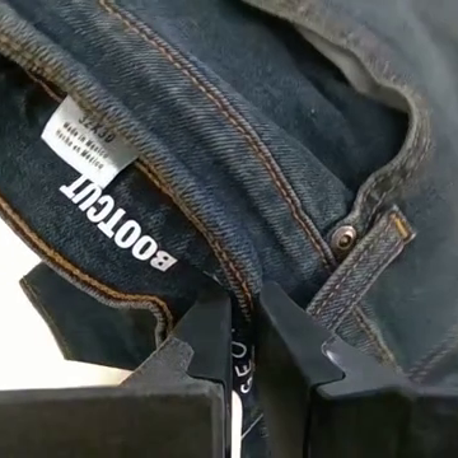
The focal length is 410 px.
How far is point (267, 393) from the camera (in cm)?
8.1
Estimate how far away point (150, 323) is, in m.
0.12
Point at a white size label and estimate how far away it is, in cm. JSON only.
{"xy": [79, 138], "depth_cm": 10.2}
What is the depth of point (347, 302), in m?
0.12
